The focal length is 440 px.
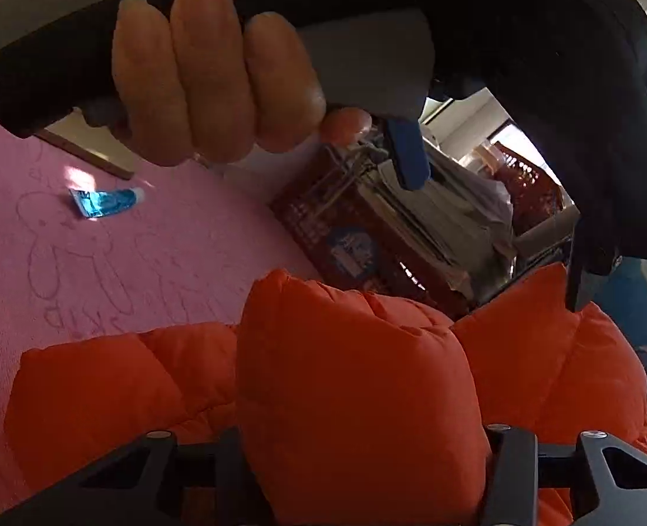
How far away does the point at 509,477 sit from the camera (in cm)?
6.4

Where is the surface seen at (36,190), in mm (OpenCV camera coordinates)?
(-191, -51, 243)

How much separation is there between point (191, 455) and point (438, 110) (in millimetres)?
931

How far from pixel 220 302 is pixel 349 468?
300mm

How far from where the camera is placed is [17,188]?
0.743ft

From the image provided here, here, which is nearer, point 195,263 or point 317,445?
point 317,445

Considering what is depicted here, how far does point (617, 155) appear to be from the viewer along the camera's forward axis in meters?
0.091

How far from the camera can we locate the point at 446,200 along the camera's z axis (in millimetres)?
593

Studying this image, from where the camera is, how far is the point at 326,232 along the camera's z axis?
0.710 m

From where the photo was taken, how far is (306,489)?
60 millimetres

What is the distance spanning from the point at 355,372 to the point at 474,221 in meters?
0.539

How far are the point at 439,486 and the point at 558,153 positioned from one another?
0.322 ft

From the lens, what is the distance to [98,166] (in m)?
0.340

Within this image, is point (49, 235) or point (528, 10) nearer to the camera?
point (528, 10)

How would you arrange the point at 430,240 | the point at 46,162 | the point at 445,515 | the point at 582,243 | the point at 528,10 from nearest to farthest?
the point at 445,515
the point at 528,10
the point at 582,243
the point at 46,162
the point at 430,240

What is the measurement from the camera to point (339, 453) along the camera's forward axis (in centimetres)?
6.1

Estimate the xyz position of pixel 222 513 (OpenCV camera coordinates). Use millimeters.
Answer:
(-17, 38, 58)

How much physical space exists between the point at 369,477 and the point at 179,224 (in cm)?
37.2

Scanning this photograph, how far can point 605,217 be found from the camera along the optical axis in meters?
0.111

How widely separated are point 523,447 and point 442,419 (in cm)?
2.6

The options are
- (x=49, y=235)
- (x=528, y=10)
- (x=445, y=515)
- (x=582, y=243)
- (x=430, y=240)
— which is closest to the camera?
(x=445, y=515)

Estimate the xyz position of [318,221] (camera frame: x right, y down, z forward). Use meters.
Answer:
(-0.009, -0.068, 0.721)

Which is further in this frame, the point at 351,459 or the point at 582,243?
the point at 582,243
